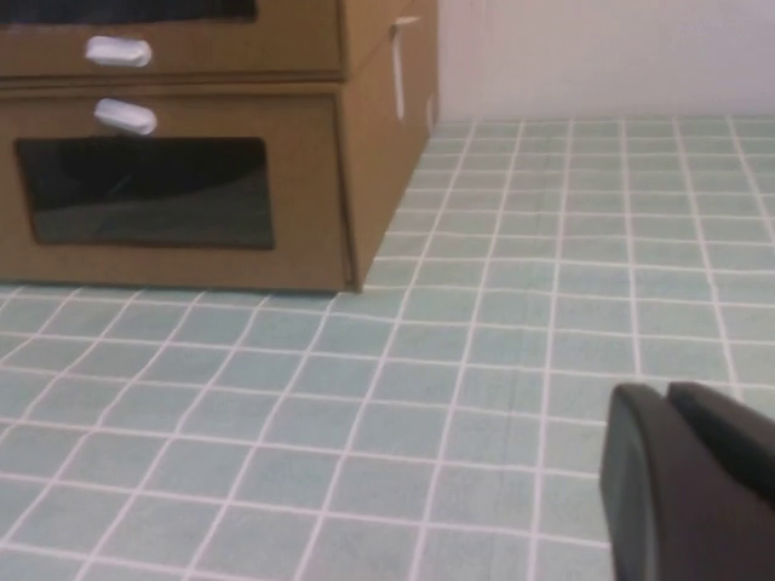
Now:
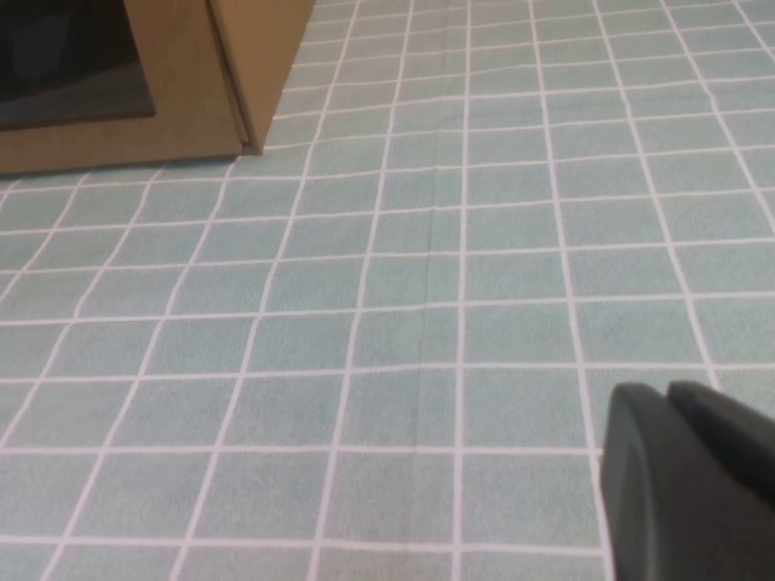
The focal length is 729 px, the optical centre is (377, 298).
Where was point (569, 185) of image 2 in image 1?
[654, 363]
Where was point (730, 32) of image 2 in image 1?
out of view
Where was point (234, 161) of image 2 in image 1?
[334, 297]
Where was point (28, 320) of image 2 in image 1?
[134, 429]
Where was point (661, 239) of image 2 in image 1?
hidden
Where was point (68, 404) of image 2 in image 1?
[161, 520]
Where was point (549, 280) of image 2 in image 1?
hidden
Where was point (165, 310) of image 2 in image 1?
[258, 436]
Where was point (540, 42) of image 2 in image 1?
[632, 215]
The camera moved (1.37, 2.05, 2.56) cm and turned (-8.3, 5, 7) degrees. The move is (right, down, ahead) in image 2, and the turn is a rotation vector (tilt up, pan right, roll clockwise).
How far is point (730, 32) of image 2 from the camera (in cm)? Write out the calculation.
Same point in image 1: out of view, so can't triangulate
Estimated depth: about 51.9 cm
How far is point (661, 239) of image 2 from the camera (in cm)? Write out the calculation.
Same point in image 1: hidden, so can't triangulate
Estimated depth: about 35.6 cm
